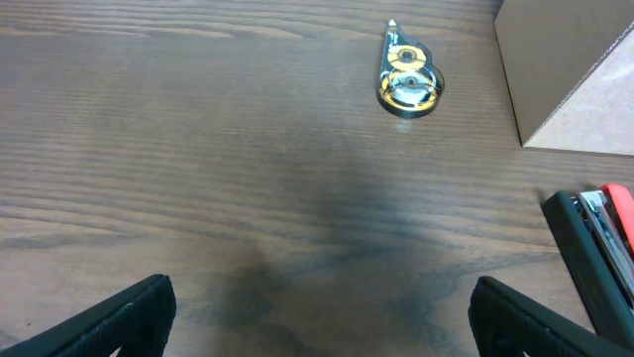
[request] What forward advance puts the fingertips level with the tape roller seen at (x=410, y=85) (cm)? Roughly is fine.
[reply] 16
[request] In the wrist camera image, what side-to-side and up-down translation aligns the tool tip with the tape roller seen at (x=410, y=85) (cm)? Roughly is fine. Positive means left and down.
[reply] -6, -3
